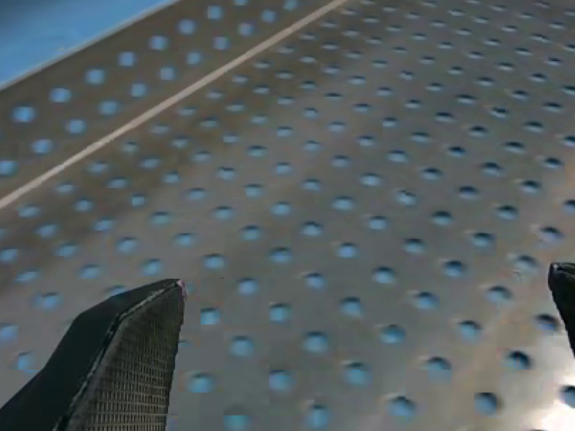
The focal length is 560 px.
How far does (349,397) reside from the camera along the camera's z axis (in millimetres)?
157

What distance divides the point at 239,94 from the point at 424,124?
3.43 inches

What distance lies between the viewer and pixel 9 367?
179 mm

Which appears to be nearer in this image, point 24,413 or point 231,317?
point 24,413

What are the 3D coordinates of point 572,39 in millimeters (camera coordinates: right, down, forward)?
(138, -86, 262)

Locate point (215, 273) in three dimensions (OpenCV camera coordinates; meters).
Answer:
(-0.025, 0.020, 0.194)

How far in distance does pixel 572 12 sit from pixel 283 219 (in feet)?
0.655

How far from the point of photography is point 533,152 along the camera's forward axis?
212mm

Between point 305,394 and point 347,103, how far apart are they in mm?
138

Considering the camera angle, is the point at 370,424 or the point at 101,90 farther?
the point at 101,90

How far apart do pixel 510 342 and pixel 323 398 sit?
0.188ft

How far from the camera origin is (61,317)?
0.190 meters

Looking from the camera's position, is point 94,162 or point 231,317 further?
point 94,162

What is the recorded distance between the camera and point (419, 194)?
0.678 ft

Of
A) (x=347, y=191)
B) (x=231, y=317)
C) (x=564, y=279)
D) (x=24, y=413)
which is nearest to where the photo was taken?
(x=24, y=413)

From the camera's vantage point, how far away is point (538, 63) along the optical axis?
25.1 centimetres

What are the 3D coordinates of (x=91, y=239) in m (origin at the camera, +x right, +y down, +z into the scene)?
(-0.074, 0.009, 0.213)

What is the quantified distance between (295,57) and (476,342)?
0.567 feet

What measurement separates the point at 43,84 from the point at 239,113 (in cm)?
8.1

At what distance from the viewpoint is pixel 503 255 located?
0.598 feet

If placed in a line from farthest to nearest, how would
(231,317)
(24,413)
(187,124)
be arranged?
1. (187,124)
2. (231,317)
3. (24,413)

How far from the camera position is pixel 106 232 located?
21.5 cm

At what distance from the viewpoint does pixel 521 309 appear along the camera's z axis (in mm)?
167
